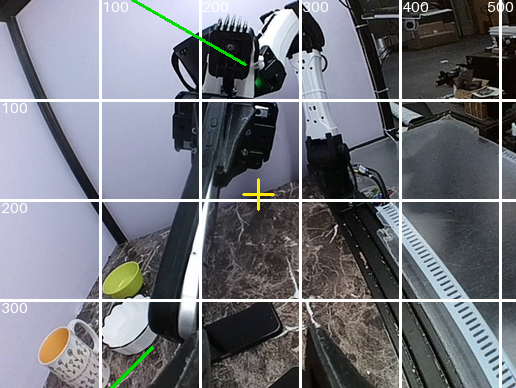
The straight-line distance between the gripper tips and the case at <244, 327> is 352 millimeters.
